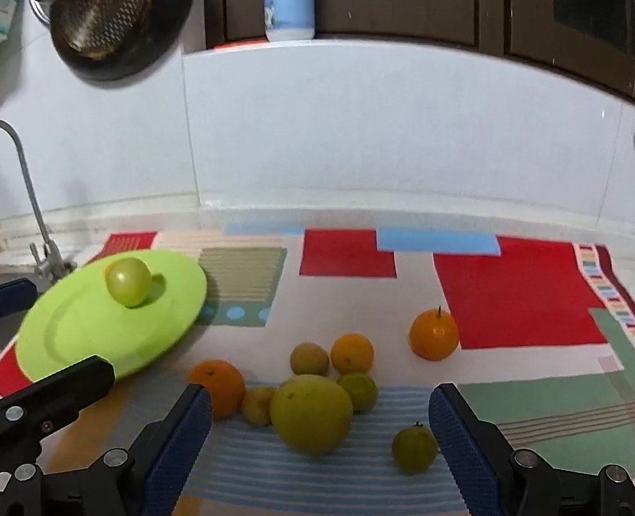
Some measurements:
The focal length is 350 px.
(1) Quick sanity check: pixel [564, 238] more than 20 centimetres out from the camera? (yes/no)
Solution: Yes.
(2) Quick sanity check: pixel [497, 62] more than 79 centimetres out from the camera? (yes/no)
Solution: No.
(3) Quick sanity check: pixel [397, 169] more than 20 centimetres out from the camera? (yes/no)
Solution: Yes.
(4) Quick sanity check: pixel [438, 452] more than 38 centimetres out from the camera? (yes/no)
Solution: No.
(5) Quick sanity check: pixel [36, 406] more than 5 centimetres out from the camera? (yes/no)
Solution: Yes.
